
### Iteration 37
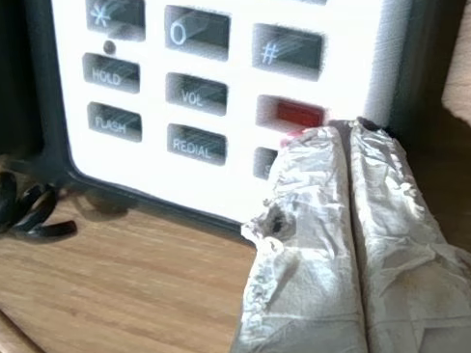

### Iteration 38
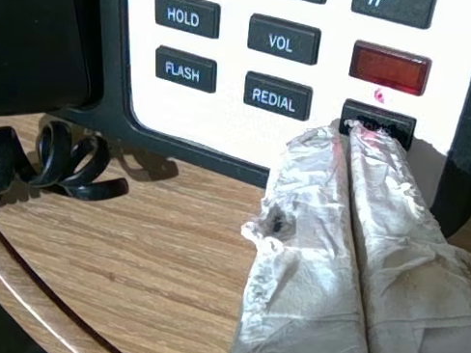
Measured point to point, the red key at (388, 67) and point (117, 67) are 2.3 inches apart.
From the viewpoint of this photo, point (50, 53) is 5.2 inches away.
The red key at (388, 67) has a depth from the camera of 4.2 inches.
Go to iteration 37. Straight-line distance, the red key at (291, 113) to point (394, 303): 1.8 inches.
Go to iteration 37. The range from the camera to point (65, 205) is 7.9 inches.
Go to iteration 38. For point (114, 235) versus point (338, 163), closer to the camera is point (338, 163).
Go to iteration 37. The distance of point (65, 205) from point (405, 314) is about 5.5 inches.
